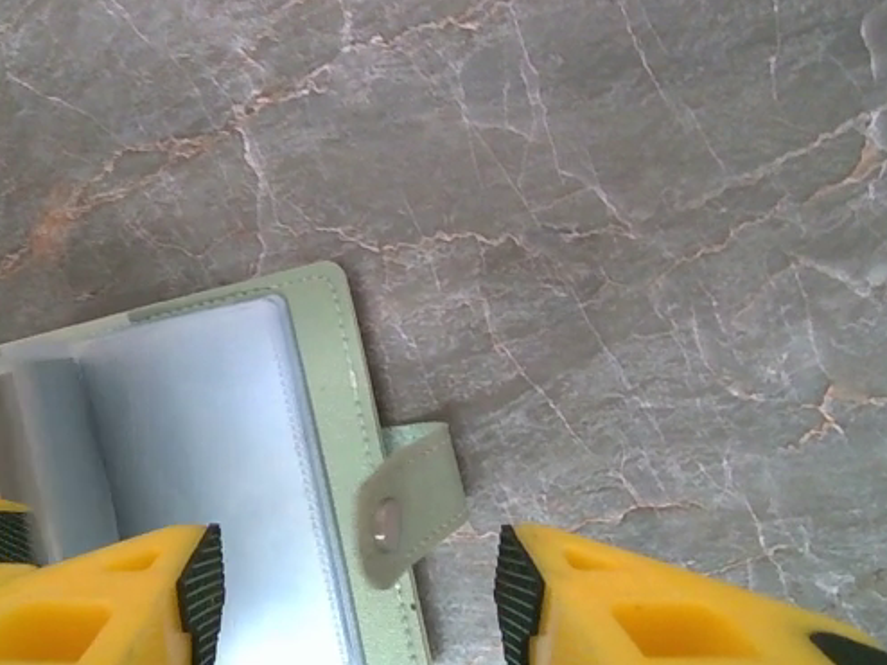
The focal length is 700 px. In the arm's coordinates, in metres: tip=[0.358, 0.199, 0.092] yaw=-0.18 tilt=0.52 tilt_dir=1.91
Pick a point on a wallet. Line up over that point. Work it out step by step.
Wallet: pixel (219, 405)
Going straight down, the gripper lands at: (441, 448)
Offset right in the picture ~ -0.057 m
Offset up in the picture ~ 0.007 m
Picture right, in the arm's axes = (cos(yaw), sin(yaw)) = (cos(-0.18), sin(-0.18)) = (0.984, -0.179)
Picture up, in the arm's axes = (-sin(yaw), cos(yaw)) = (0.179, 0.984)
Move = offset right * picture right + offset up * picture up = -0.057 * (0.984, -0.179) + 0.007 * (0.179, 0.984) = (-0.055, 0.017) m
New position = tip + move = (0.358, 0.199) + (-0.055, 0.017) = (0.303, 0.216) m
Distance to move = sqrt((-0.055)**2 + 0.017**2) = 0.058 m
Lined up to begin with (within 0.02 m)? 0.058 >= 0.02, so no
